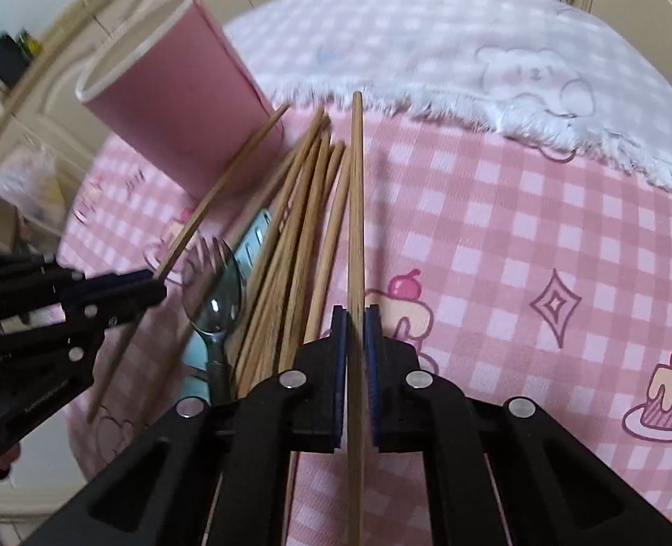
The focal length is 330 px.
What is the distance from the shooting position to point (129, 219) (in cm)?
22.5

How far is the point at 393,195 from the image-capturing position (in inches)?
6.45

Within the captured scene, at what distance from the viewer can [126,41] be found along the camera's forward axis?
0.430 ft

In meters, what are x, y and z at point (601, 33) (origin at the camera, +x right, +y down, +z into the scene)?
(0.207, -0.179, 0.141)

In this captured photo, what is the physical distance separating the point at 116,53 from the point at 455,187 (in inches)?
8.34

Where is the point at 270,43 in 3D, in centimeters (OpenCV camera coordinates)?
(-6.1, -19.6, 23.4)

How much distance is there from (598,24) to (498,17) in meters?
0.09

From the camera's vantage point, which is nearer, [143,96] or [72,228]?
[143,96]

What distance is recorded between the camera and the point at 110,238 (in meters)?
0.23

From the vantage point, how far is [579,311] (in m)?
0.12

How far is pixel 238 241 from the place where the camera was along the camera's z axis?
0.18m

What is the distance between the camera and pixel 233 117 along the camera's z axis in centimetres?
15.3

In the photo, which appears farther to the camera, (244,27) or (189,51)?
(244,27)

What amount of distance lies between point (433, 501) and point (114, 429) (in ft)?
0.75

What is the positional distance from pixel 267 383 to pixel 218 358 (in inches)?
3.36

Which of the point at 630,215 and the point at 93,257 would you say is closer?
the point at 630,215

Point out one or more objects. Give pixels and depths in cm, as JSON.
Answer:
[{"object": "white fringed towel", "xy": [460, 62], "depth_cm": 17.1}]

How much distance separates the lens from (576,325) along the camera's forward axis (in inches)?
4.72
